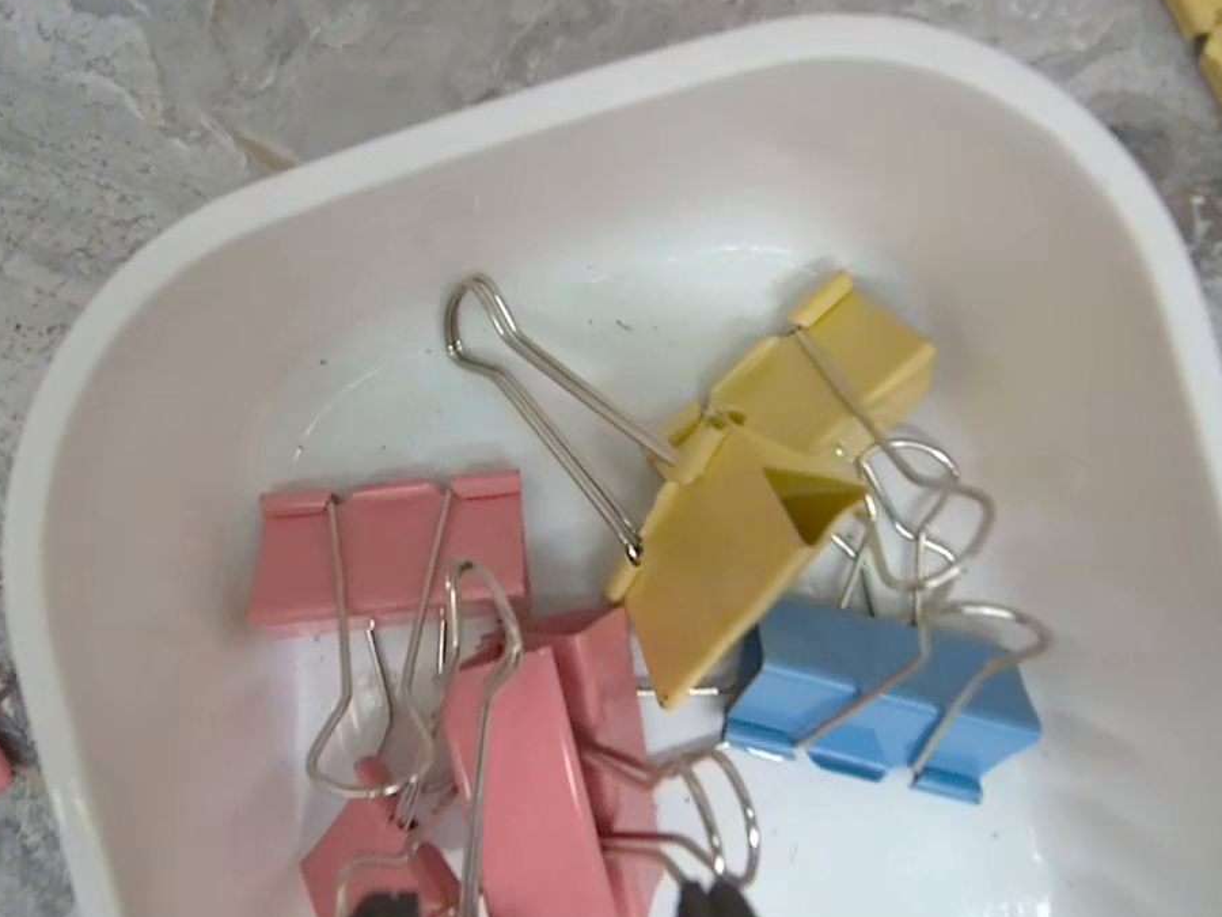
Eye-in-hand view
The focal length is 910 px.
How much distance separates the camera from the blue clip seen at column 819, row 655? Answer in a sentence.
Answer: In this image, the depth of the blue clip seen at column 819, row 655 is roughly 168 mm.
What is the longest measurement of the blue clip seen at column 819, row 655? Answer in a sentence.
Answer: The longest side of the blue clip seen at column 819, row 655 is approximately 56 mm.
